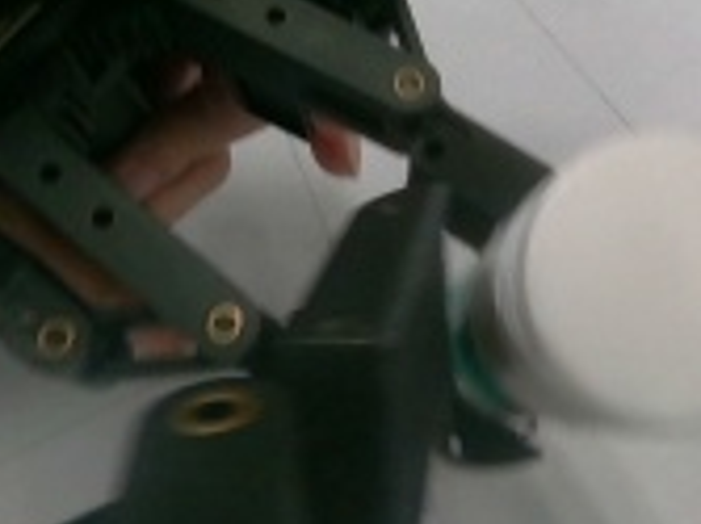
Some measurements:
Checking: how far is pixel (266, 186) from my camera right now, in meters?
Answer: 0.301
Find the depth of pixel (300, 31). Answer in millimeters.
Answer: 148
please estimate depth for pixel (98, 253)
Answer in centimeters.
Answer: 13.9
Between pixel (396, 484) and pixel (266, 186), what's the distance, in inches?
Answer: 9.1
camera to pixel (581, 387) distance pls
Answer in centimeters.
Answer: 9.7
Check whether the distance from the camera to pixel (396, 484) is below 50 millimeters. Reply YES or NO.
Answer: NO.
